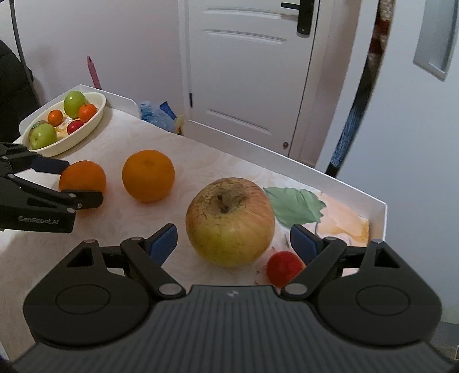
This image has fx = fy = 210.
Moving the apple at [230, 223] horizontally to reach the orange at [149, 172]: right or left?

Left

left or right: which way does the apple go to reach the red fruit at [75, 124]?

Left

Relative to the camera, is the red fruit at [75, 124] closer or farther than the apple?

Farther

